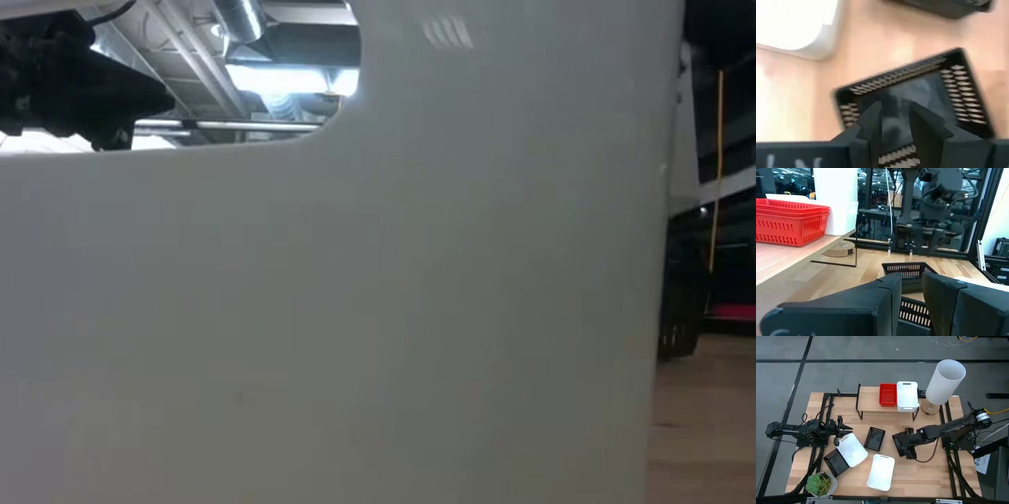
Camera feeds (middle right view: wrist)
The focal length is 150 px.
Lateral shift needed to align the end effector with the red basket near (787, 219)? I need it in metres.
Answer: 0.205 m left
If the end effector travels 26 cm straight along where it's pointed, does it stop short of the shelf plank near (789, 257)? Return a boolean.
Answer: false
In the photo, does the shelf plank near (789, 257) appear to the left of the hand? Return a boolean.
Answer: true
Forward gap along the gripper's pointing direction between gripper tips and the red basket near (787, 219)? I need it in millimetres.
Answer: 171 mm
